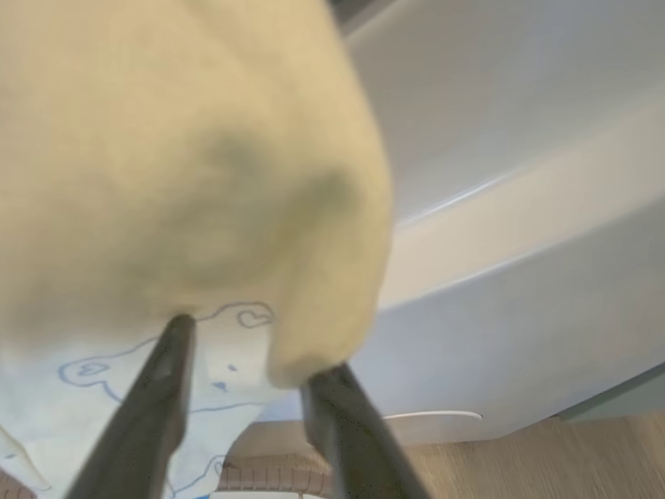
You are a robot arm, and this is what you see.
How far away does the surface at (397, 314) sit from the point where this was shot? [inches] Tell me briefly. Around 5.6 inches.
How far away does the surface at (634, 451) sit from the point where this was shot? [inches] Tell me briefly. Around 16.2 inches.
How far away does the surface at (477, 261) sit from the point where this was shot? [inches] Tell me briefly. Around 4.8 inches.
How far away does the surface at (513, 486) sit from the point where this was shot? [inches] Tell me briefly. Around 14.4 inches.
